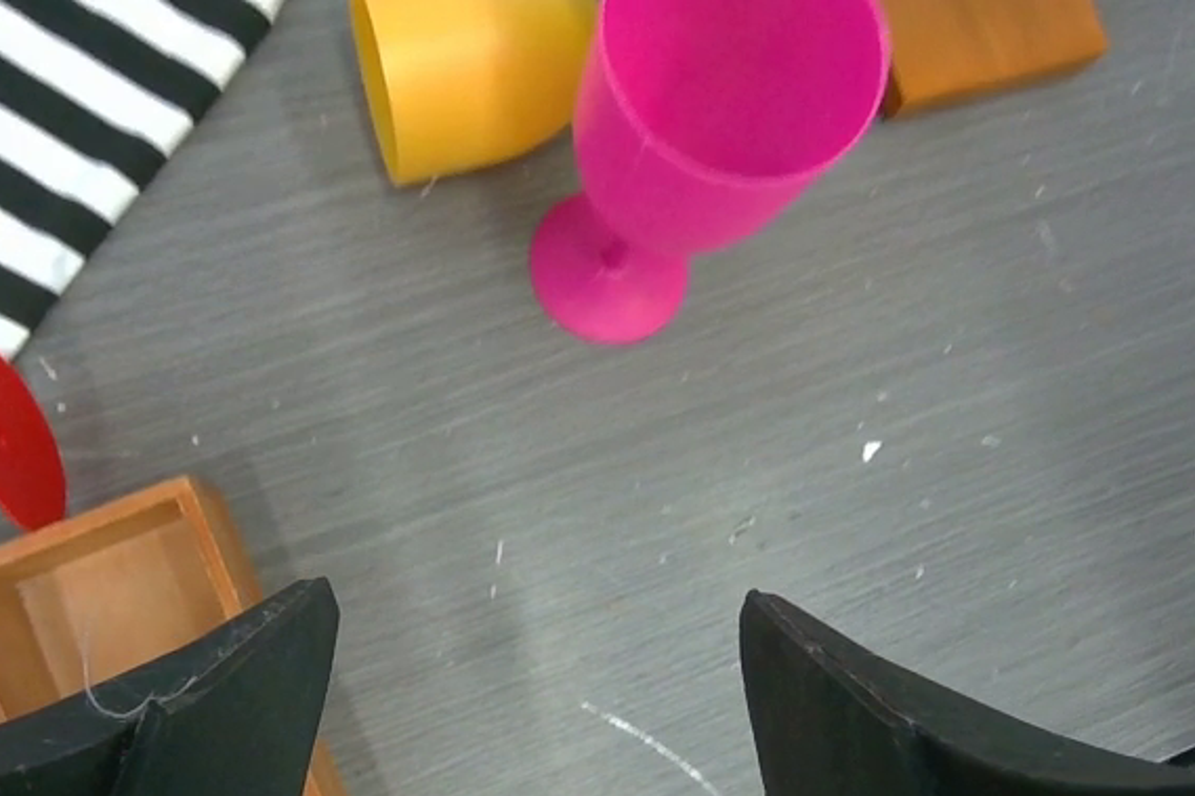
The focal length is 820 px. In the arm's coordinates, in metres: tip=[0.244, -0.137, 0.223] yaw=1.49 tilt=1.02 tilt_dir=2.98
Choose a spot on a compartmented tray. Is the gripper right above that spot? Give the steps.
Compartmented tray: at (5, 631)
Where the gripper would land: (475, 608)
Gap right in the picture ≈ -0.177 m
Gap up in the picture ≈ -0.010 m
Picture right, in the arm's axes = (cos(yaw), sin(yaw)) = (cos(1.49), sin(1.49)) = (0.081, 0.997)
Picture up, in the arm's axes = (-sin(yaw), cos(yaw)) = (-0.997, 0.081)
Move = gap right × picture right + gap up × picture up = -0.177 × (0.081, 0.997) + (-0.010) × (-0.997, 0.081) = (-0.004, -0.177) m
Goal = tip + move = (0.244, -0.137) + (-0.004, -0.177) = (0.240, -0.314) m
Distance to move = √((-0.004)² + (-0.177)²) = 0.177 m
Lined up (within 0.02 m)? 0.177 ≥ 0.02, so no
